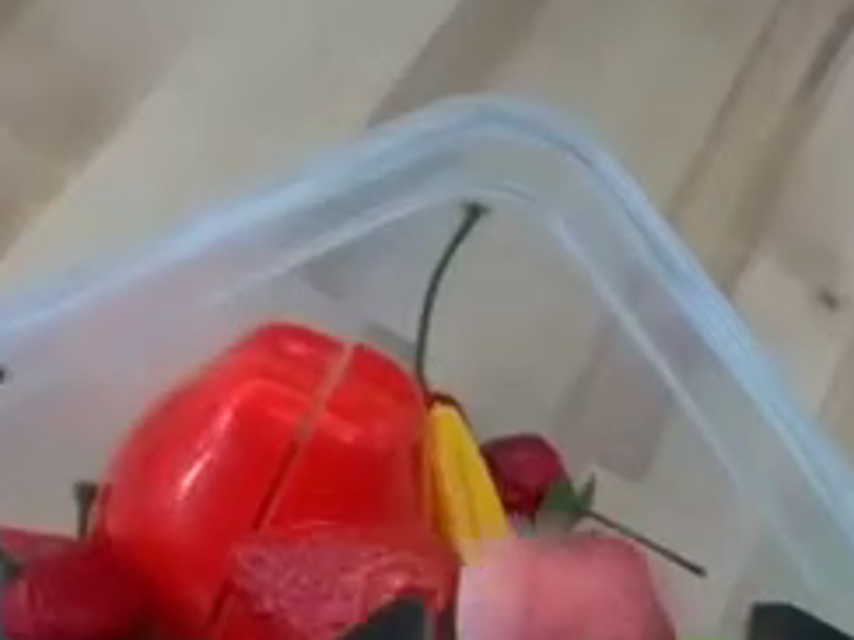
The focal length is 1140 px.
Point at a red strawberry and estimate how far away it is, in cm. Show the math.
Position in the image: (320, 575)
Endpoints: (216, 630), (434, 536)
Apparent size = √((434 - 216)² + (630 - 536)²) = 237 px
Physical size ≈ 3.7 cm
Depth = focal length × physical size / apparent size = 1140 × 3.7 / 237 = 17.8 cm
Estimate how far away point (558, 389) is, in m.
0.264
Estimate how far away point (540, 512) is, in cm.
23.7
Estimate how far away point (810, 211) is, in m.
0.302
